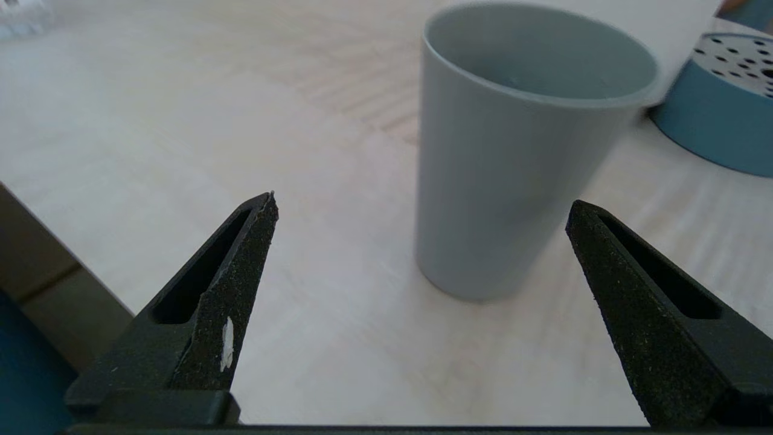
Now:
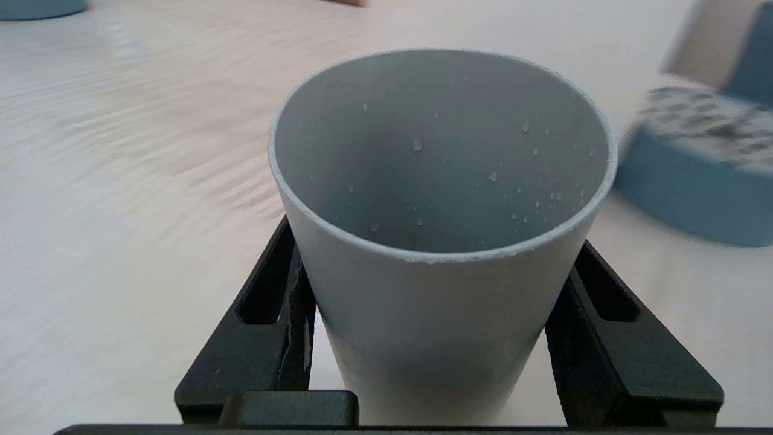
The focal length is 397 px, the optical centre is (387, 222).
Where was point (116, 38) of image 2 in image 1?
out of view
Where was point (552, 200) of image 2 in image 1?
[585, 81]
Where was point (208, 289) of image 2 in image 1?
[319, 163]
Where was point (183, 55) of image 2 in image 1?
out of view
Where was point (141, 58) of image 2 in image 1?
out of view
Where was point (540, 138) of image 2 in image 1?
[582, 37]
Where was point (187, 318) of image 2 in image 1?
[306, 179]
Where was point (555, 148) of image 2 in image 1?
[591, 43]
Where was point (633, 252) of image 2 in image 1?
[663, 172]
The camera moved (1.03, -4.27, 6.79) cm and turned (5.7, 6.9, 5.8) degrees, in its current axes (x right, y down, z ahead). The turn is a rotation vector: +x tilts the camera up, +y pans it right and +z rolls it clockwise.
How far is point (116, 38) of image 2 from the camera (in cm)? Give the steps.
Same point in image 1: out of view, so can't triangulate
Depth ~ 48.7 cm
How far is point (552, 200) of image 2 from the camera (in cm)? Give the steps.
Same point in image 1: (585, 81)
Lens distortion: small
Corrected for the turn = (585, 81) rotated by (-5.7, -6.9, -5.8) degrees = (512, 114)
Parallax in y = 114 - 200 = -86 px
Pixels from centre = 114 - 222 = -108 px
Depth = (focal length * move down - pixels from centre * move ahead) / parallax = (397 * (-4.27) - (-108) * 6.79) / (-86) = (-1695.19 - (-733.32)) / (-86) = -961.87 / (-86) = 11.2 cm
